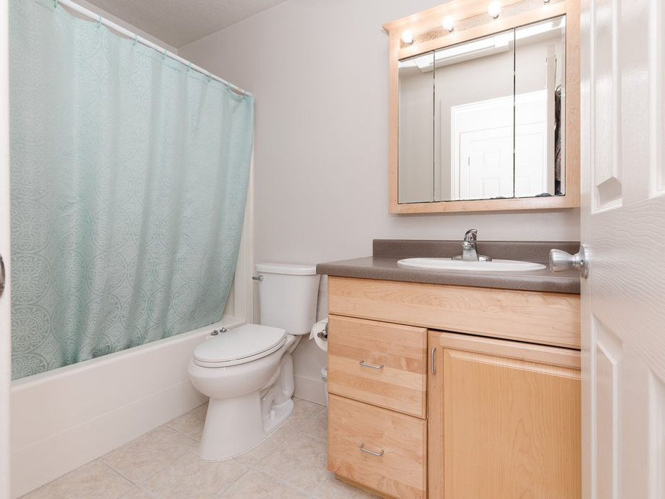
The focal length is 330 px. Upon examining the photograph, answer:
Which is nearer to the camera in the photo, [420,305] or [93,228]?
[420,305]

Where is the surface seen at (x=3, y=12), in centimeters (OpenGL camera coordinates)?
(-55, 39, -55)

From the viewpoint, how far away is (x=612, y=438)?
48cm

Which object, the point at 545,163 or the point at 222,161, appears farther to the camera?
the point at 222,161

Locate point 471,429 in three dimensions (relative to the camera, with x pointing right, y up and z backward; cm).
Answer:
(42, -55, -101)

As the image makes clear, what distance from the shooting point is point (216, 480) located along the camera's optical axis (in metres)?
1.34

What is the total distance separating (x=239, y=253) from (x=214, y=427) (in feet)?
3.39

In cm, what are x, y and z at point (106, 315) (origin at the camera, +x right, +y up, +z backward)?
(-106, -31, -156)

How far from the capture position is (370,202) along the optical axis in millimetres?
1736

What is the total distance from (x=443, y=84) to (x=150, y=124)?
55.9 inches

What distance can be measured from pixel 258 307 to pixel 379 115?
1.37 m

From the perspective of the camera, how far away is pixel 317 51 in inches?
73.7

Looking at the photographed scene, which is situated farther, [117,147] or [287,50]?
[287,50]

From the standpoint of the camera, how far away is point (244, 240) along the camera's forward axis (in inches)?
85.3

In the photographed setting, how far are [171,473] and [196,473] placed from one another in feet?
0.34

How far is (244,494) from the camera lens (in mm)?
1269

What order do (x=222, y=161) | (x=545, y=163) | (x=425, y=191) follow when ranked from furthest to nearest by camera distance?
(x=222, y=161)
(x=425, y=191)
(x=545, y=163)

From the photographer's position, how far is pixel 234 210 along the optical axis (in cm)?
206

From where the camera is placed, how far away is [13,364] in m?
1.28

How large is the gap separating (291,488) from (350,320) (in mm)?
717

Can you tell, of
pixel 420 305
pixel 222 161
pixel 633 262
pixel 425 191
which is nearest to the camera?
pixel 633 262

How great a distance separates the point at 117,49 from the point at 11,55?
0.42 metres

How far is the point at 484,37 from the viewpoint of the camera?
142 cm
